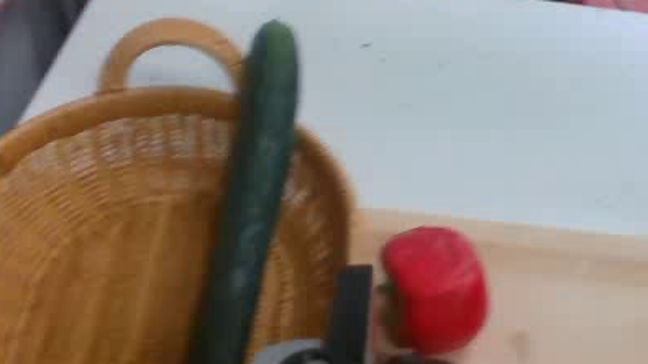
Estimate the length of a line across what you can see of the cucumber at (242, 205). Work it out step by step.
Real size ≈ 3.4 cm
Edge pixels: (221, 201), (277, 212)
Apparent size = √((277 − 221)² + (212 − 201)²) = 57 px
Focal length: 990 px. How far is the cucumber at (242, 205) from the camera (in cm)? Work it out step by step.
Distance = focal length × real size ÷ apparent size = 990 × 3.4 ÷ 57 = 59.1 cm
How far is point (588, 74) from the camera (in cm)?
83.2
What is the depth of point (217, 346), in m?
0.557
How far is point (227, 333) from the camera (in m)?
0.561
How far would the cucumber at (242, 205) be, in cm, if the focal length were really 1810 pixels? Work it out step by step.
Distance = focal length × real size ÷ apparent size = 1810 × 3.4 ÷ 57 = 108.0 cm
